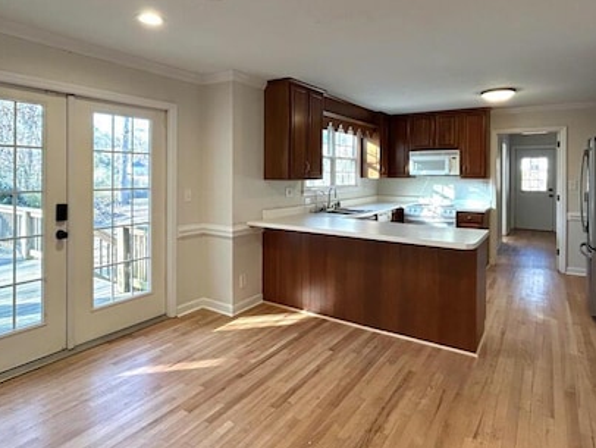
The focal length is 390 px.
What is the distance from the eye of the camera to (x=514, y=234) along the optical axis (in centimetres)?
894

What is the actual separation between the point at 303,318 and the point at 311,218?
1081 millimetres

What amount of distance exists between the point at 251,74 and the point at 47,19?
1.79m

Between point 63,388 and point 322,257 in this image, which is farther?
point 322,257

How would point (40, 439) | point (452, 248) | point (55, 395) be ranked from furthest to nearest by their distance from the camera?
point (452, 248)
point (55, 395)
point (40, 439)

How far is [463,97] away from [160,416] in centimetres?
477

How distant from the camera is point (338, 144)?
18.7ft

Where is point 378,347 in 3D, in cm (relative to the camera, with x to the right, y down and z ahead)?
(63, 96, 334)

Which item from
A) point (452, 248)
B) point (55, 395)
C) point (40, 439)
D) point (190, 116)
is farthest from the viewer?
point (190, 116)

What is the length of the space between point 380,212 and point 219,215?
2490mm

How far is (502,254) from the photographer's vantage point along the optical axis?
22.5 ft

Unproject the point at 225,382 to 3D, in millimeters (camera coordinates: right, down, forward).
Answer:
(-490, 1027, 2749)

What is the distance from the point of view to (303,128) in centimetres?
415

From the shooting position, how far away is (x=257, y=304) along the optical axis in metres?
4.26

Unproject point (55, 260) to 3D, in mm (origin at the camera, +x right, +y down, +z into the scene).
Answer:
(-1804, 255, 2906)

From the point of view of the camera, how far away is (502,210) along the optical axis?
734 cm

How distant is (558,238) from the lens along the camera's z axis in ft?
19.2

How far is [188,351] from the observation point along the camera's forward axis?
125 inches

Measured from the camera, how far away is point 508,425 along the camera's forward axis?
236cm

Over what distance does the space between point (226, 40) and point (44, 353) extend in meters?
2.65

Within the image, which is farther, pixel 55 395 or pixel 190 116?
pixel 190 116

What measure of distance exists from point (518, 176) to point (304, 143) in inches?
289

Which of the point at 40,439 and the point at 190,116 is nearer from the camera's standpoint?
the point at 40,439
